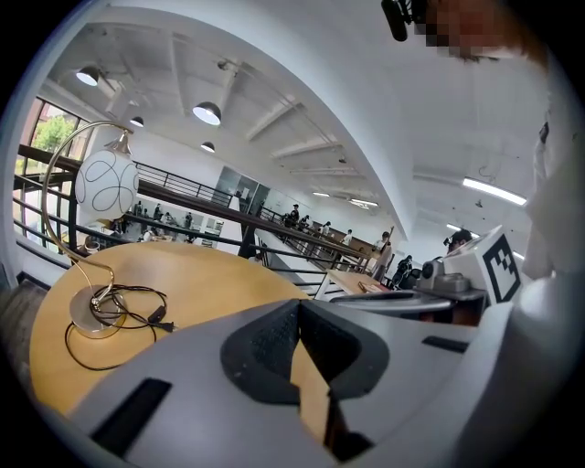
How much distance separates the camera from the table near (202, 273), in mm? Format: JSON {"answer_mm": 505}
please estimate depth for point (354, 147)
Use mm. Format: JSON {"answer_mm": 1388}
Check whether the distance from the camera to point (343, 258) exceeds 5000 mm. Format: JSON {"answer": false}
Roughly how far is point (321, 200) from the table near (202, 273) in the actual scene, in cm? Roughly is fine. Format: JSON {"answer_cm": 605}
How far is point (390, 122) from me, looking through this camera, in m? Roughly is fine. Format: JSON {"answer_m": 1.56}
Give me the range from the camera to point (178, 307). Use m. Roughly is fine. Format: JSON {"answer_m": 0.30}
